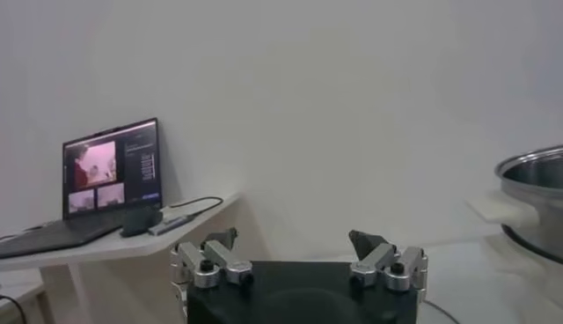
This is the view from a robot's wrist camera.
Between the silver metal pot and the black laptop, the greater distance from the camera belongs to the black laptop.
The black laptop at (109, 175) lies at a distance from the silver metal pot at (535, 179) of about 97.8 cm.
